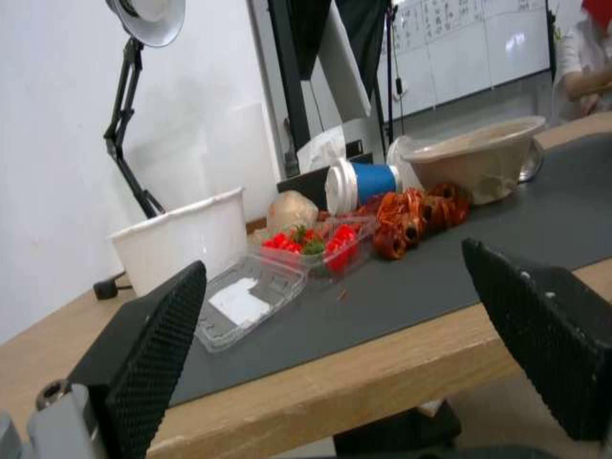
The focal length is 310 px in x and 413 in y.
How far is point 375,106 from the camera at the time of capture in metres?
2.60

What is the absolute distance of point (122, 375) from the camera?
0.07 m

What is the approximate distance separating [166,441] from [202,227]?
0.28m

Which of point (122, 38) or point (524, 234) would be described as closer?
point (524, 234)

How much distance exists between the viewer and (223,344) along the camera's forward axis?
0.26m

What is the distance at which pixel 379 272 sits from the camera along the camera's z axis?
310 millimetres

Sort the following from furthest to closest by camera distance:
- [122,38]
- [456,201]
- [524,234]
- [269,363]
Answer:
[122,38], [456,201], [524,234], [269,363]

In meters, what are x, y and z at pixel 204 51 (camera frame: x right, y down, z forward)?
(-0.252, -0.340, 0.745)

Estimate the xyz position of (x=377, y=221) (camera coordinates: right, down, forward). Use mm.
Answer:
(77, -13, 343)

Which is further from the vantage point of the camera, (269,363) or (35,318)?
(35,318)

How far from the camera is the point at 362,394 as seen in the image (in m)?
0.18

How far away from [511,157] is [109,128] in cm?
73.4

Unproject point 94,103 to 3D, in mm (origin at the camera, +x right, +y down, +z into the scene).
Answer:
(-521, -247, 743)

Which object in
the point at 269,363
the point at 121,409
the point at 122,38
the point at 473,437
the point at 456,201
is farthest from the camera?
the point at 473,437

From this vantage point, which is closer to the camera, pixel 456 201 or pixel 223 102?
pixel 456 201

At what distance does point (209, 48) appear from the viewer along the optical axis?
746mm

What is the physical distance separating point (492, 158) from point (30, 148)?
0.98m

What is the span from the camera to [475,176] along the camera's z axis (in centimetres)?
37.6

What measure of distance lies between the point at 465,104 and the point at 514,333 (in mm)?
3267

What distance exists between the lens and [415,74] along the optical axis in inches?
98.07

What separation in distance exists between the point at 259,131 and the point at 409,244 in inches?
19.41

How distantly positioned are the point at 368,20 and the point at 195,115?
90.7cm

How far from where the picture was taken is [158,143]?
0.77m
